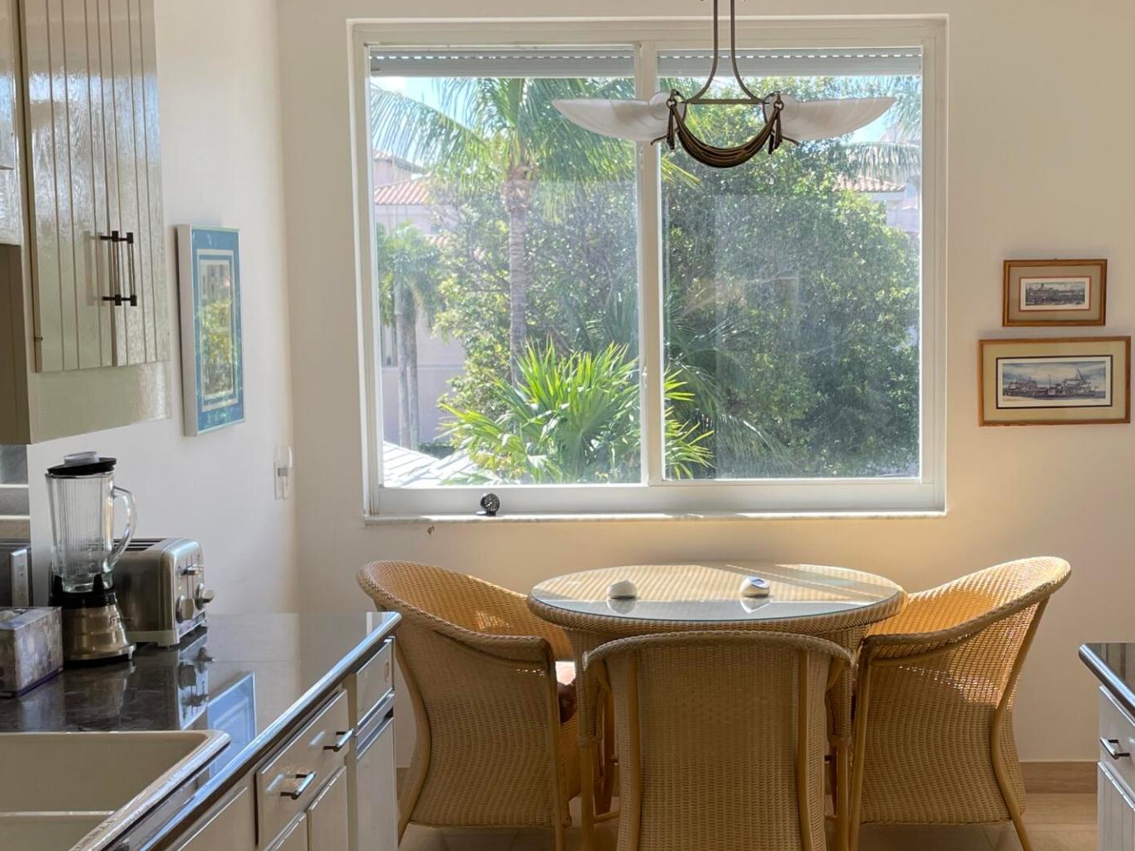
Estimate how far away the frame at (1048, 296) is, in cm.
551.5
